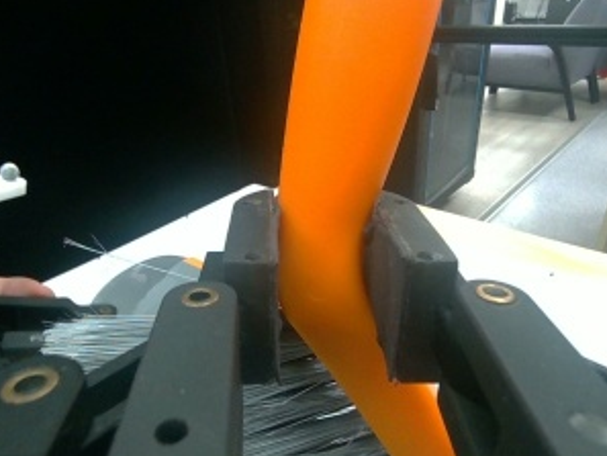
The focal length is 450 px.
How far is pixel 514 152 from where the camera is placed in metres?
2.65

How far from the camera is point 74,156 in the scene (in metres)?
1.01

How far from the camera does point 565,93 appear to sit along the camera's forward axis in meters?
3.16

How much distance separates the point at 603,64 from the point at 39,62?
3.95m

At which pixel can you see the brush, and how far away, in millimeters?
(346, 193), 91 millimeters

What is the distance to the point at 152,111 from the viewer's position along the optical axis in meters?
1.14

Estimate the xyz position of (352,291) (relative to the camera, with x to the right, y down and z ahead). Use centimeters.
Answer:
(1.1, 1.4, 10.0)

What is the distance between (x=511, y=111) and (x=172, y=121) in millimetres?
3035

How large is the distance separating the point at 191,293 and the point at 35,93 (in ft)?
3.41

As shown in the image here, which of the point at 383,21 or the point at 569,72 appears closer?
the point at 383,21

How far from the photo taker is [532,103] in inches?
142.72

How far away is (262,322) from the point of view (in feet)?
0.25

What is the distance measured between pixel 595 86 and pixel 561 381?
13.794 ft

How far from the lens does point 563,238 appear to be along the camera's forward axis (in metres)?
1.77

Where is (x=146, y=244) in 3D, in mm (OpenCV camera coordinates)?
(-182, 19, 507)

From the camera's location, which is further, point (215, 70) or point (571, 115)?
point (571, 115)

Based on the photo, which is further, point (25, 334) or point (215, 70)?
point (215, 70)

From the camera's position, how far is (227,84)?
132.5 cm
